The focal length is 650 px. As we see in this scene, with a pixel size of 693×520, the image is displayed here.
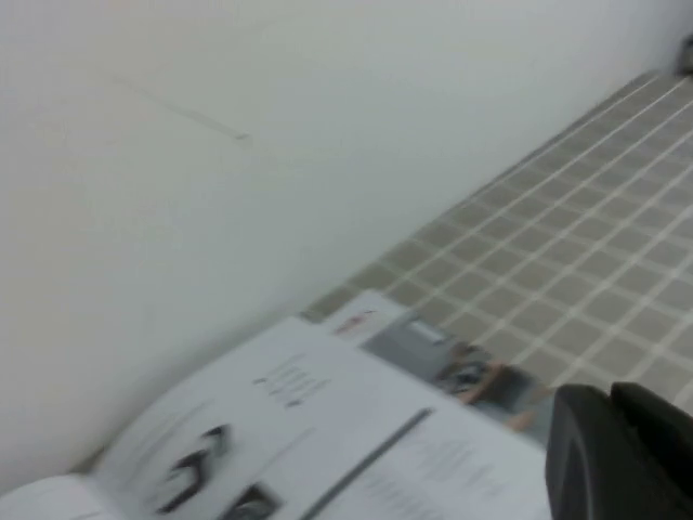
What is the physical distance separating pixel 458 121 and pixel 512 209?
11.7cm

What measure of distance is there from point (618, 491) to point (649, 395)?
3.4 centimetres

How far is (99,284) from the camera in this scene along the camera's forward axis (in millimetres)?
474

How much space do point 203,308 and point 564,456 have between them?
473mm

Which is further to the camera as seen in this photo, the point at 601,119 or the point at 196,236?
the point at 601,119

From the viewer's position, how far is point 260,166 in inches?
21.07

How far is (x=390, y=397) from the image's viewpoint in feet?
1.671

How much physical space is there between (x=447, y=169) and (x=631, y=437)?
25.46 inches

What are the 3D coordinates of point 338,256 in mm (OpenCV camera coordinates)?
(-4, -12, 647)

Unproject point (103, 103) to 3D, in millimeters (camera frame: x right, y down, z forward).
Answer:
(-154, -106, 425)

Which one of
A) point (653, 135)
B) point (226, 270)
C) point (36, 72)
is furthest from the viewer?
point (653, 135)

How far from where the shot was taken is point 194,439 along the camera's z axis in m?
0.495

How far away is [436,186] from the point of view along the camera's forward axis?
71.6cm

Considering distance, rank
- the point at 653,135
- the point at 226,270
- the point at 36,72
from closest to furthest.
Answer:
1. the point at 36,72
2. the point at 226,270
3. the point at 653,135

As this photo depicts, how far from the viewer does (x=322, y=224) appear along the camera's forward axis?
2.011ft

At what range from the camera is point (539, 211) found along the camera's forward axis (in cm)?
71.8

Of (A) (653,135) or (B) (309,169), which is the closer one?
(B) (309,169)

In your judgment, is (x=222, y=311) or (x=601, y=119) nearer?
(x=222, y=311)

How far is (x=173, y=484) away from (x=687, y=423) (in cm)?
43.3

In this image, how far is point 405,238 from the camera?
2.339ft

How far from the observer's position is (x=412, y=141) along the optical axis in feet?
2.156

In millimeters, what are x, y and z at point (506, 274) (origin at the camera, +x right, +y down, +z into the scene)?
(160, 6, 640)

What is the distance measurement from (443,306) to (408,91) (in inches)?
8.14
